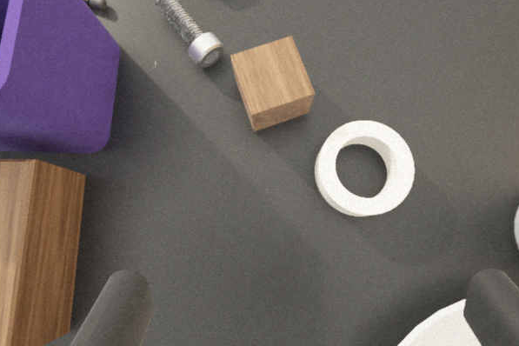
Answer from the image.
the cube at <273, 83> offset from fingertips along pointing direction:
0.114 m
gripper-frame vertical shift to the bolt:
0.054 m up
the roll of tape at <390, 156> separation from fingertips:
0.127 m
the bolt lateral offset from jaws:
0.053 m left
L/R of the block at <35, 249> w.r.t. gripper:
left
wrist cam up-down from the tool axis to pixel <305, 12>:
0.064 m up
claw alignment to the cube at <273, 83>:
0.007 m left; 0.032 m up
